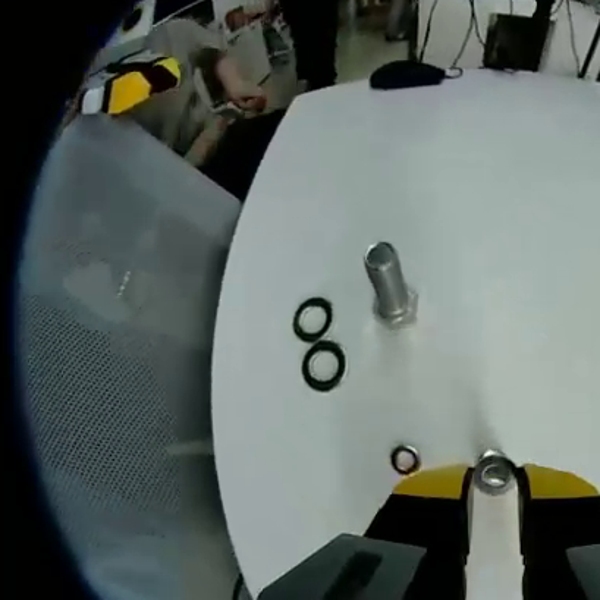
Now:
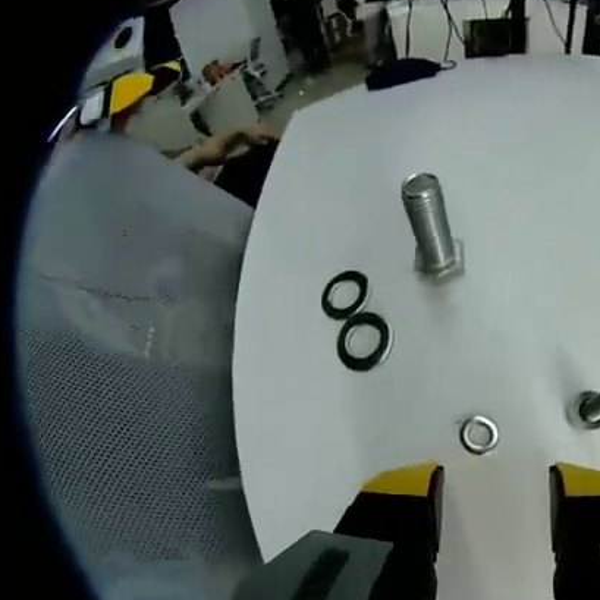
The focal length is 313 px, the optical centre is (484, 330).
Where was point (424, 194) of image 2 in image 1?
[383, 267]
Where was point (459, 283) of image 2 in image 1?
[410, 330]
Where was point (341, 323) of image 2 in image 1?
[307, 346]
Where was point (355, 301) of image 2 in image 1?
[321, 328]
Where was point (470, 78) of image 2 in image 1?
[472, 94]
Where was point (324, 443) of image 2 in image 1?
[286, 446]
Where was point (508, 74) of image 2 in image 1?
[511, 95]
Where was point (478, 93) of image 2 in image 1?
[475, 114]
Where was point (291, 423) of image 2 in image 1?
[260, 424]
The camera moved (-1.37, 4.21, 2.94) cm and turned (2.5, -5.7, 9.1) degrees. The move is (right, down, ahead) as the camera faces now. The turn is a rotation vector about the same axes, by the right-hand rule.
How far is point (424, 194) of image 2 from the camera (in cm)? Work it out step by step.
Same point in image 1: (383, 267)
Lens distortion: too large to triangulate
Depth ≈ 12.7 cm
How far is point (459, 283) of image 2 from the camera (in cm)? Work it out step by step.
Same point in image 1: (410, 330)
Lens distortion: small
Without the rotation = (410, 330) rotated by (-2.5, 5.7, -9.1) degrees = (444, 353)
Shift in y = 353 − 283 = 70 px
Pixels from centre = 353 − 330 = 23 px
Depth = (focal length × move down − pixels from centre × move ahead) ÷ shift = (313 × 4.21 − 23 × 2.94) ÷ 70 = (1317.73 − 67.62) ÷ 70 = 1250.11 ÷ 70 = 17.9 cm
